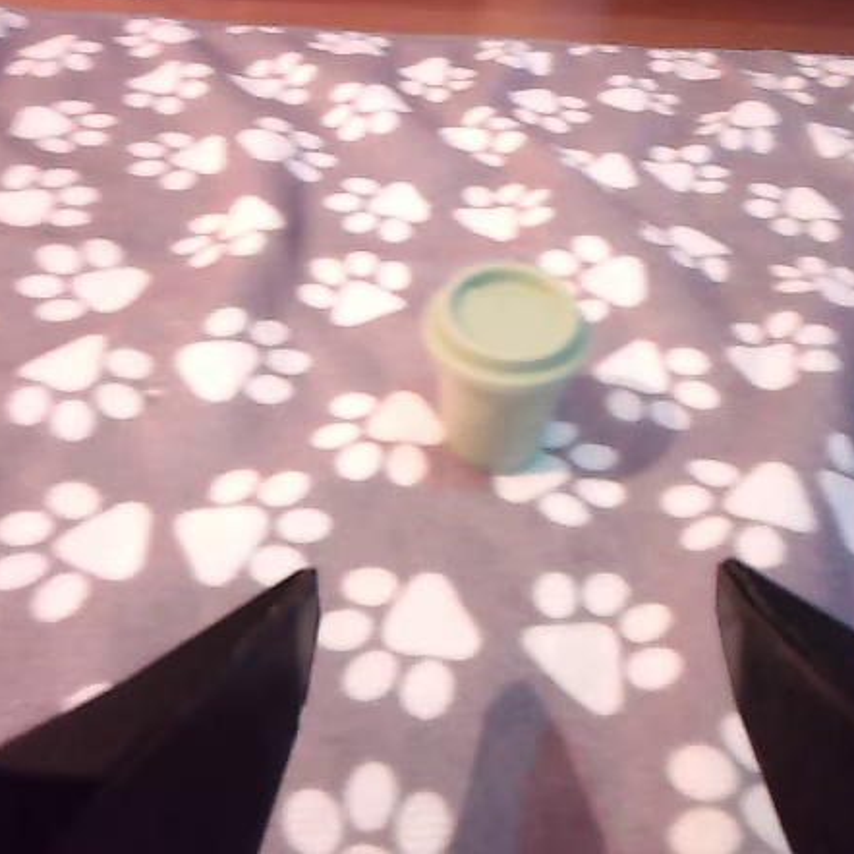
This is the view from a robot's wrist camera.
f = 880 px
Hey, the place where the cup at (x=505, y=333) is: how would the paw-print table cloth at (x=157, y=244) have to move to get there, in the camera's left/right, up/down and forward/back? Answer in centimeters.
Right 10.1 cm, down 3.1 cm and back 7.6 cm
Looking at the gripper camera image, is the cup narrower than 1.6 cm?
No
